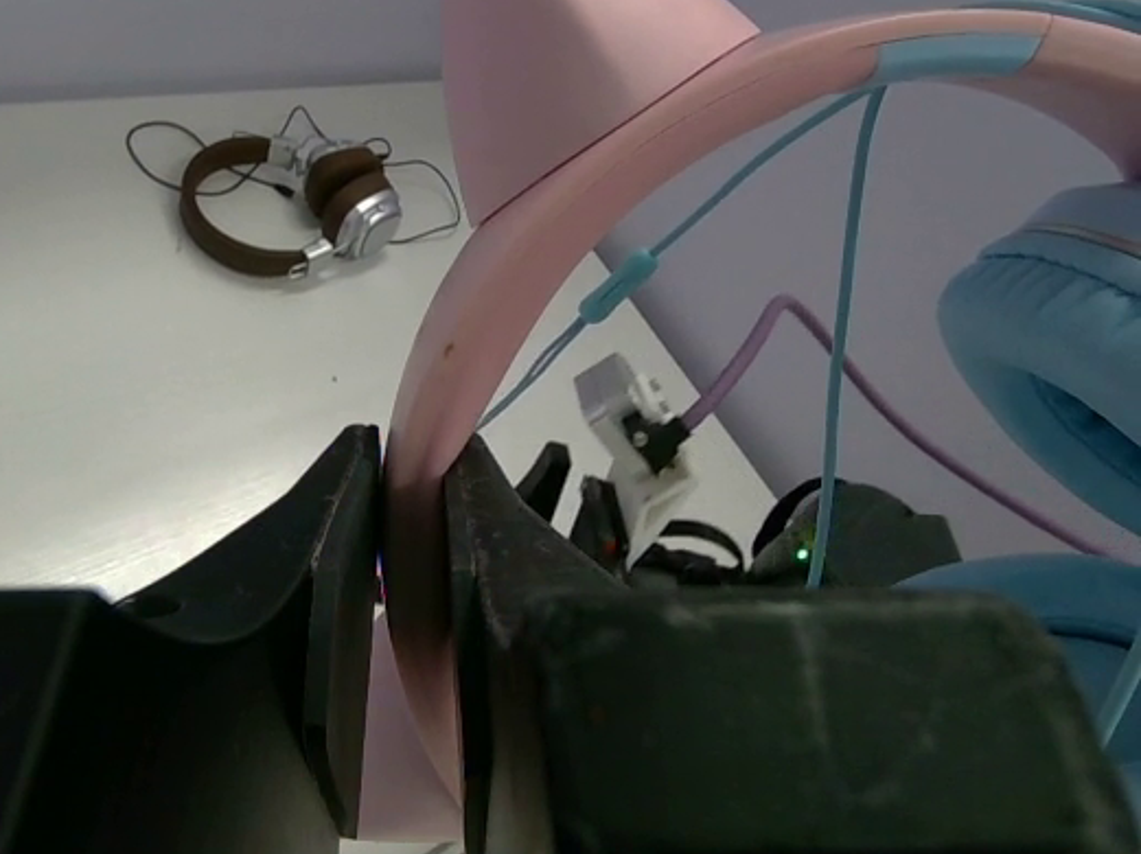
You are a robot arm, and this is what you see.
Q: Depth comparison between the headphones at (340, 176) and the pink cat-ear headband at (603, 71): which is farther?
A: The headphones is the farther one.
